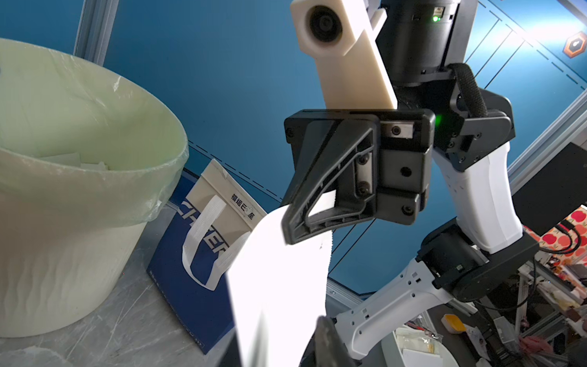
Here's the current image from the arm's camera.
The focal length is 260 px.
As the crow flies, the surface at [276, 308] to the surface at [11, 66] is 47.9 cm.
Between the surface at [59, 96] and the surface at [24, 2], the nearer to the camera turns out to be the surface at [59, 96].
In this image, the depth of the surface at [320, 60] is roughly 17.2 cm.
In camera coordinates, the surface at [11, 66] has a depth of 34.2 cm.
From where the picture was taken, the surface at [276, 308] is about 11.0 cm away.
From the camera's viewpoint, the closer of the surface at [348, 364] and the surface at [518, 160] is the surface at [348, 364].
